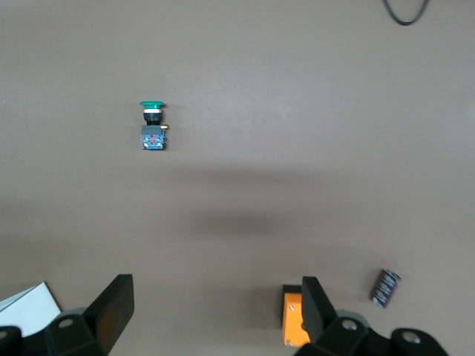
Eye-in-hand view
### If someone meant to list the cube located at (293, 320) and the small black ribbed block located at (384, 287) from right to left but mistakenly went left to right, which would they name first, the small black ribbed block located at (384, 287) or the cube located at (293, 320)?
The cube

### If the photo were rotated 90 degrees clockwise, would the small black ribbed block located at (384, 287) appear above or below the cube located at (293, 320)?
Below

